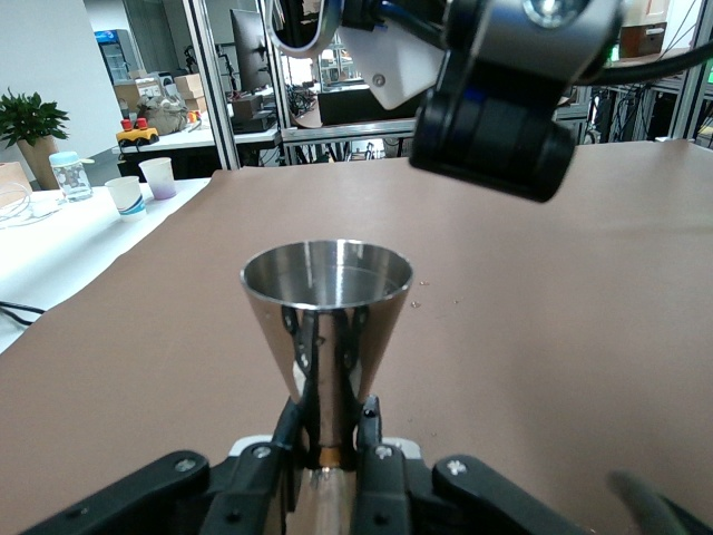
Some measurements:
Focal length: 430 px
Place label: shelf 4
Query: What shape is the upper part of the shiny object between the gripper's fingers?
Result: It is shaped like a cone that widens toward an open round top.
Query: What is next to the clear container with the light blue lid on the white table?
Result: Two paper or plastic cups are next to it.
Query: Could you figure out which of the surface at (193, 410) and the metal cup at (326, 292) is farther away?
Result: The surface at (193, 410).
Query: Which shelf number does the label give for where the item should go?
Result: The label says it should go on shelf 4.
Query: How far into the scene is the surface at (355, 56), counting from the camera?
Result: Approx. 0.219 m.
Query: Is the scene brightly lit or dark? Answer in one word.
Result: Bright
